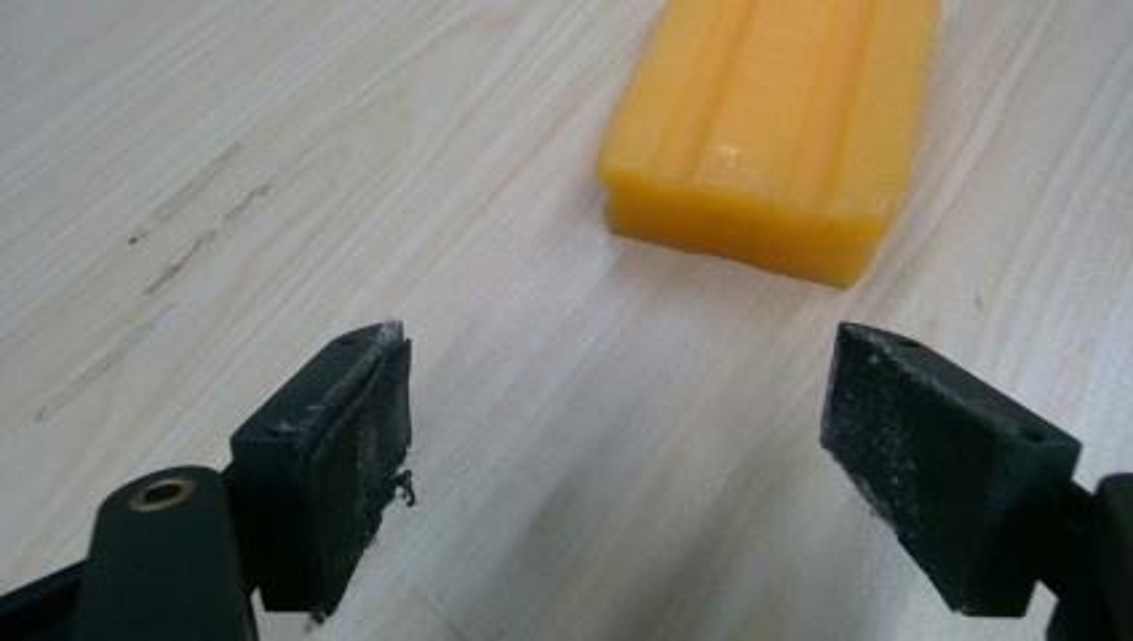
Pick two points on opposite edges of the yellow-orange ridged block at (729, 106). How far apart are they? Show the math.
Actual span: about 6.9 cm
Edge pixels: (629, 84), (913, 149)
Span in the image = sqrt((913 - 629)^2 + (149 - 84)^2) = 291 px
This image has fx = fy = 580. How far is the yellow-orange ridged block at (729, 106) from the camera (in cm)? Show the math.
Distance from the camera = focal length * actual span / span in the image = 580 * 6.9 / 291 = 13.8 cm
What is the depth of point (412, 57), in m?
0.22
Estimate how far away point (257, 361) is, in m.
0.17
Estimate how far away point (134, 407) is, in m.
0.17
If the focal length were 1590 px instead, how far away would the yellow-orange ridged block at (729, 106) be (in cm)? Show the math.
Distance from the camera = focal length * actual span / span in the image = 1590 * 6.9 / 291 = 37.7 cm
